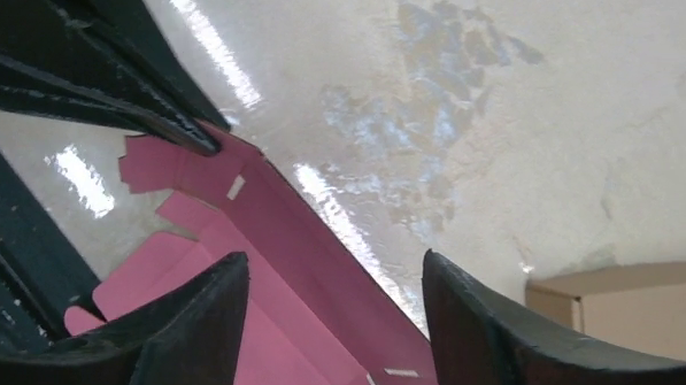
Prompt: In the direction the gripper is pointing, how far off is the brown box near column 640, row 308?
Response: Approximately 50 mm.

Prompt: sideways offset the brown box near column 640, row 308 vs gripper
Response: 192 mm right, roughly.

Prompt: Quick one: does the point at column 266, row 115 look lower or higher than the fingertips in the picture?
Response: The point at column 266, row 115 is higher in the picture.

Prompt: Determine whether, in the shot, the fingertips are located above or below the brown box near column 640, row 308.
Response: In the shot, the fingertips are above the brown box near column 640, row 308.

